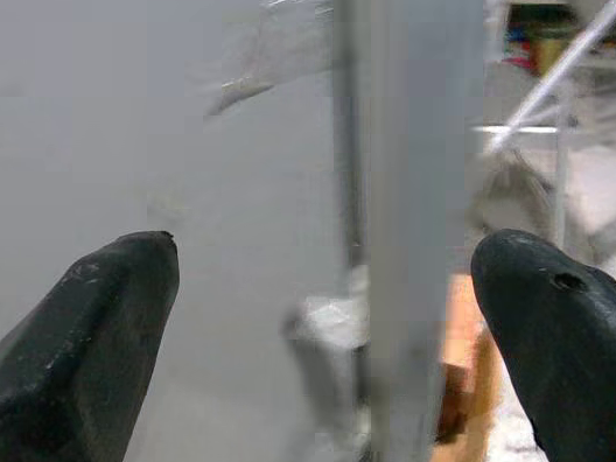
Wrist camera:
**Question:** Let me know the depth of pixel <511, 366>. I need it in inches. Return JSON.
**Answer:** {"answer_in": 3.6}

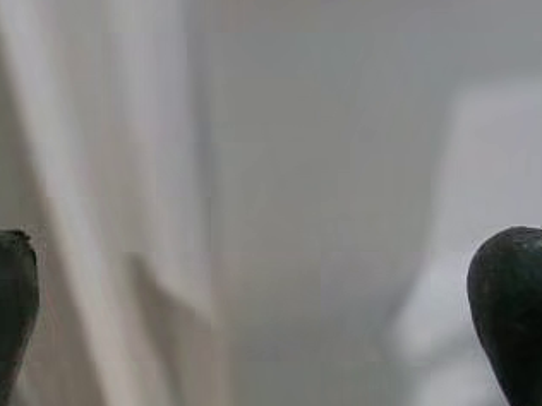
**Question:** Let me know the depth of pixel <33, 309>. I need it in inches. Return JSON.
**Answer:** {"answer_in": 3.8}

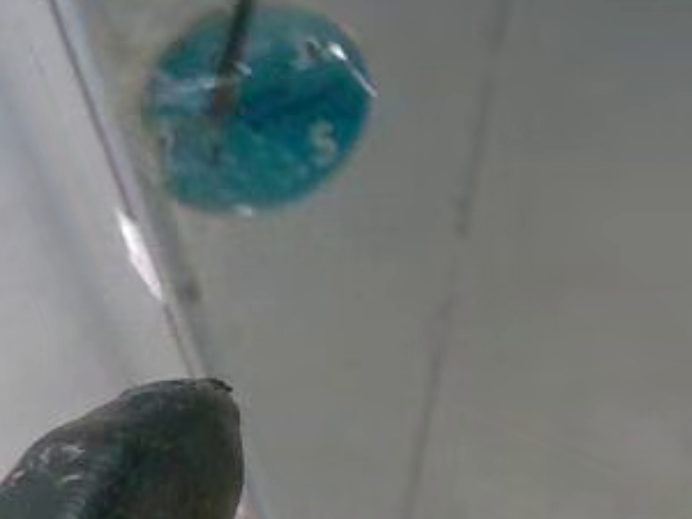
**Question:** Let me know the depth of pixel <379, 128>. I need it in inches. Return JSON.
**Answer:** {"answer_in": 13.7}

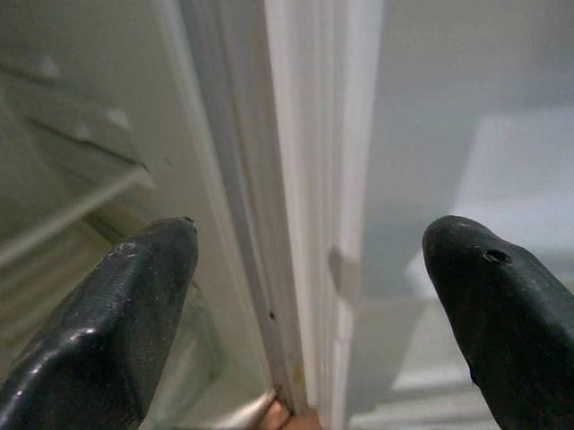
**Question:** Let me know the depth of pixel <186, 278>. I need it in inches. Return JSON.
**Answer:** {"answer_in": 3.7}

